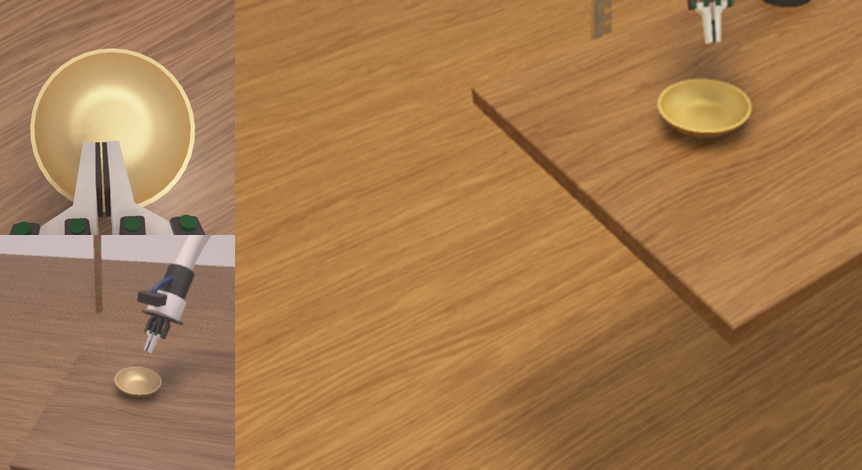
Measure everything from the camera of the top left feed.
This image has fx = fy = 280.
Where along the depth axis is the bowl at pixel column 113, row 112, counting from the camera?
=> 22.6 centimetres.
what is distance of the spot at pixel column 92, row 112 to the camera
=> 22.5 centimetres.
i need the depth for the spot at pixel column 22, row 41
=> 23.4 centimetres.
